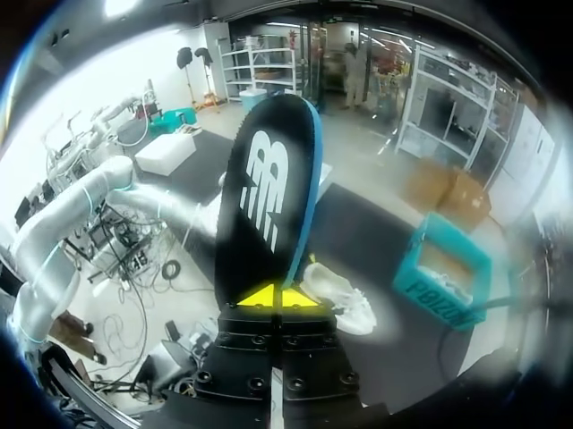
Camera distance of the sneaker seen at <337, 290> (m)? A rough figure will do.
Close to 0.5 meters.
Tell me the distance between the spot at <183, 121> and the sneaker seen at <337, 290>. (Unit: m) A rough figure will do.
approx 1.8 meters
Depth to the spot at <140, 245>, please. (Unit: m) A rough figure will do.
It's 1.5 meters away.
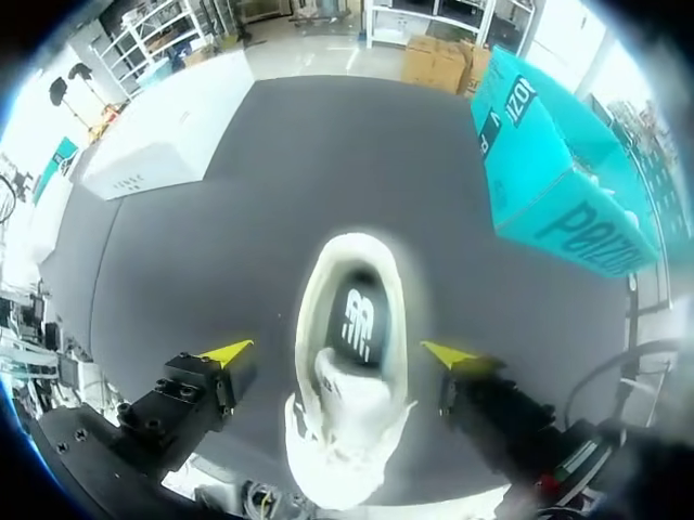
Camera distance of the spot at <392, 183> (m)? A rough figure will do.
Close to 0.3 meters.
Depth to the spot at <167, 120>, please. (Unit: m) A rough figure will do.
It's 0.2 meters away.
